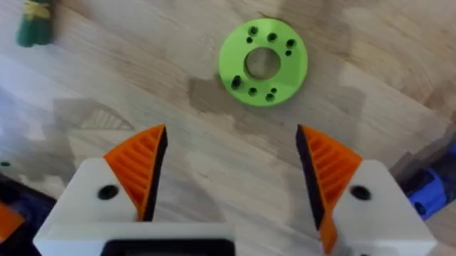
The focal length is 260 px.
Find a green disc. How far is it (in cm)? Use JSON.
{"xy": [266, 33], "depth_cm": 24.8}
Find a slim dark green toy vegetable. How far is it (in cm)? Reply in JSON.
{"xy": [35, 28], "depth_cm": 27.2}
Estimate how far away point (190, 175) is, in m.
0.354
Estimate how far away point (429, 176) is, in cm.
27.9
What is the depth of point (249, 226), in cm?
38.1
